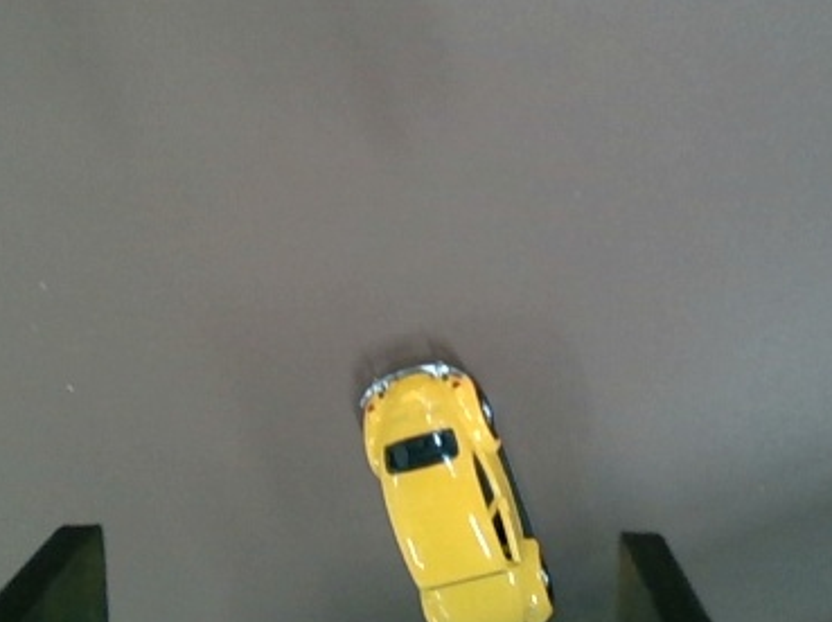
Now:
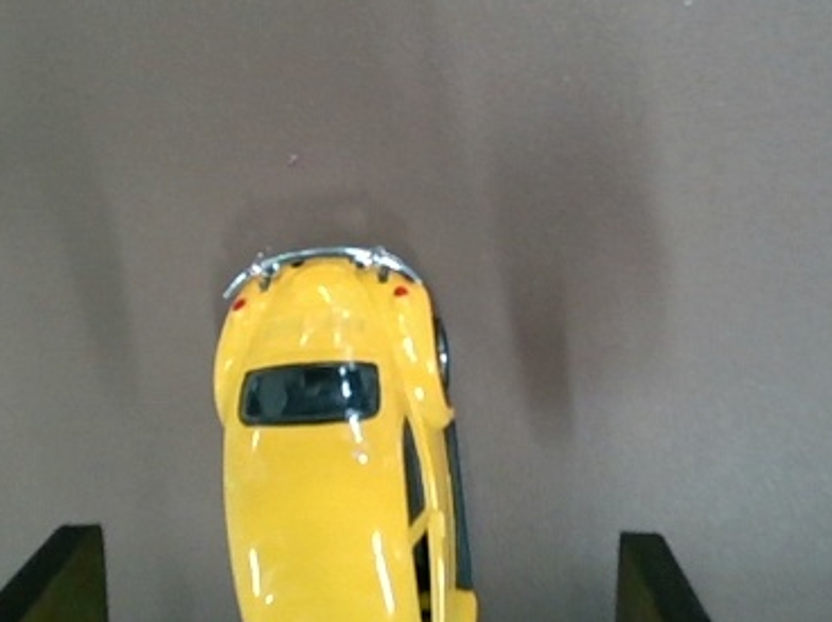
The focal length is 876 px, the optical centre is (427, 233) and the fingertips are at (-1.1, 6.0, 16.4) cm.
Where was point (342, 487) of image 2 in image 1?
[447, 496]
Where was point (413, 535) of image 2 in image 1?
[491, 513]
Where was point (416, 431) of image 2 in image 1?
[480, 458]
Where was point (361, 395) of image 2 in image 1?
[447, 446]
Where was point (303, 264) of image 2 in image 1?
[400, 379]
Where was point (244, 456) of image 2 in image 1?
[392, 490]
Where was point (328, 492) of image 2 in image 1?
[440, 500]
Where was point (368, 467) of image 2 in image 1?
[459, 483]
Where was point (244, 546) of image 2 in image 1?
[404, 538]
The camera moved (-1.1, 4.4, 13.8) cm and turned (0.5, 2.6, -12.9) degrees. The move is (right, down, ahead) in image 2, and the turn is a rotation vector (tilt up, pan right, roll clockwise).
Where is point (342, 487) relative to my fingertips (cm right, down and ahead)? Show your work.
Same point in image 1: (447, 496)
Lens distortion: small, but the parallax is too slight for a reliable depth
Depth by eye ≈ 15.6 cm
Right of the camera = (x - centre x) · depth / focal length = (342 - 427) · 15.6 / 876 = -1.5 cm
Down from the camera = (y - centre y) · depth / focal length = (487 - 233) · 15.6 / 876 = 4.5 cm
Offset = (right, down, depth) - fingertips = (-1.5, 4.5, 15.6) - (-1.1, 6.0, 16.4) = (-0.4, -1.5, -0.8) cm
Would the fingertips close on that exact spot? maybe
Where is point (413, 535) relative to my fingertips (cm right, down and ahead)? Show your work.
Same point in image 1: (491, 513)
Lens distortion: small, but the parallax is too slight for a reliable depth
Depth by eye ≈ 16.1 cm
Right of the camera = (x - centre x) · depth / focal length = (413 - 427) · 16.1 / 876 = -0.3 cm
Down from the camera = (y - centre y) · depth / focal length = (535 - 233) · 16.1 / 876 = 5.6 cm
Offset = (right, down, depth) - fingertips = (-0.3, 5.6, 16.1) - (-1.1, 6.0, 16.4) = (0.8, -0.4, -0.3) cm
Would the fingertips close on that exact spot? yes
